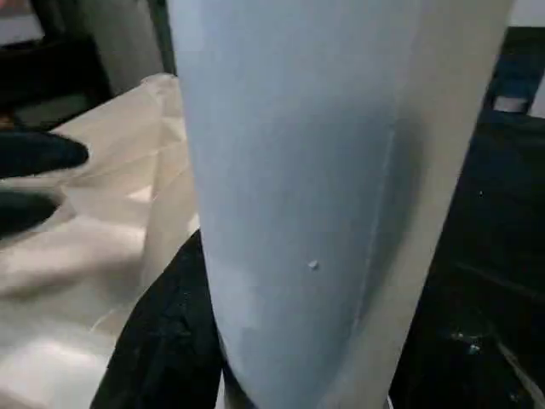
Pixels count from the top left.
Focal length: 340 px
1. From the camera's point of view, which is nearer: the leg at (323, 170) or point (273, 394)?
The leg at (323, 170)
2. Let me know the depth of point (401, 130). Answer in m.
0.045 metres
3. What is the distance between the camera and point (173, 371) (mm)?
63 millimetres
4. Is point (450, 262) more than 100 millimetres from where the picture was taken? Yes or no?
Yes
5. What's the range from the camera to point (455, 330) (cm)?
6.4 centimetres
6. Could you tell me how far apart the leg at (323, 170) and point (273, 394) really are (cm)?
5.2 centimetres
